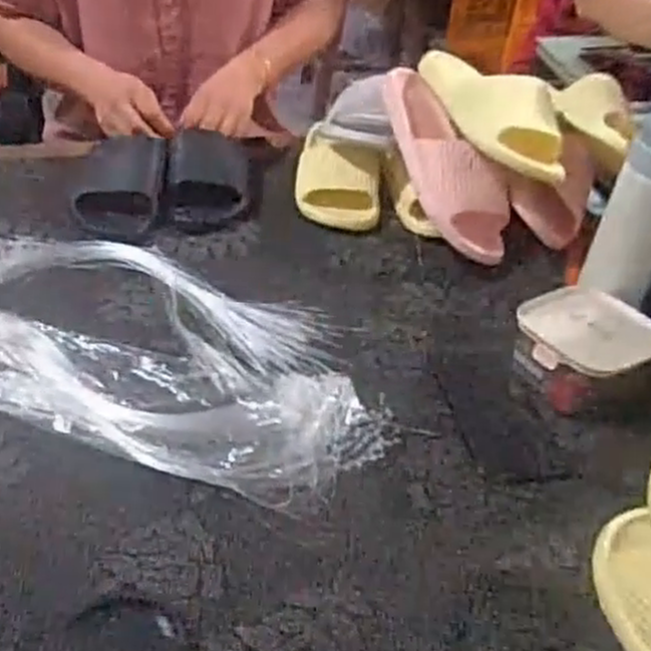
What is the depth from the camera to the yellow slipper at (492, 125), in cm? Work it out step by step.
Edge pixels: (418, 72), (562, 137)
True span across the view ≈ 18.2 cm
Span in pixels = √((562 - 418)² + (137 - 72)²) = 158 px
Focal length ≈ 800 px
Depth = focal length · true span / span in pixels = 800 · 18.2 / 158 = 92.2 cm
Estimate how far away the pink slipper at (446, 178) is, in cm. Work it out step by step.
Edge pixels: (383, 86), (507, 225)
True span across the view ≈ 21.1 cm
Span in pixels = √((507 - 383)² + (225 - 86)²) = 186 px
Depth = focal length · true span / span in pixels = 800 · 21.1 / 186 = 90.8 cm
